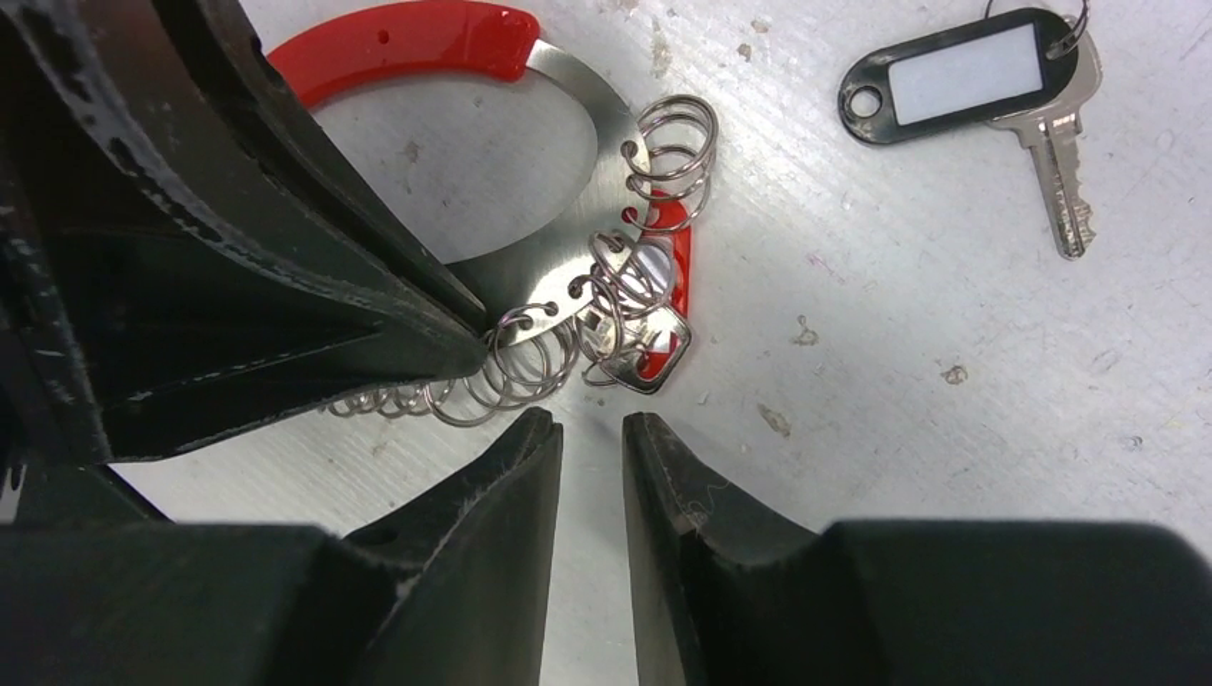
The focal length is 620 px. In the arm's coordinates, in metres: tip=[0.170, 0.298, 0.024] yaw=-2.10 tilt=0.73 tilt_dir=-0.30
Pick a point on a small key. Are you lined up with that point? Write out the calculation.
Small key: at (1045, 127)
Spot straight below the gripper: (606, 395)
Gap right in the image ≈ 0.101 m
Gap up in the image ≈ 0.067 m
Image right, in the arm's axes = (cos(yaw), sin(yaw)) = (cos(-2.10), sin(-2.10)) = (-0.505, -0.863)
Image up, in the arm's axes = (-sin(yaw), cos(yaw)) = (0.863, -0.505)
Move = gap right × image right + gap up × image up = 0.101 × (-0.505, -0.863) + 0.067 × (0.863, -0.505) = (0.007, -0.121) m
Goal = tip + move = (0.170, 0.298) + (0.007, -0.121) = (0.177, 0.177) m
Length of the move = √(0.007² + (-0.121)²) = 0.121 m
Lined up (within 0.02 m)? 0.121 ≥ 0.02, so no
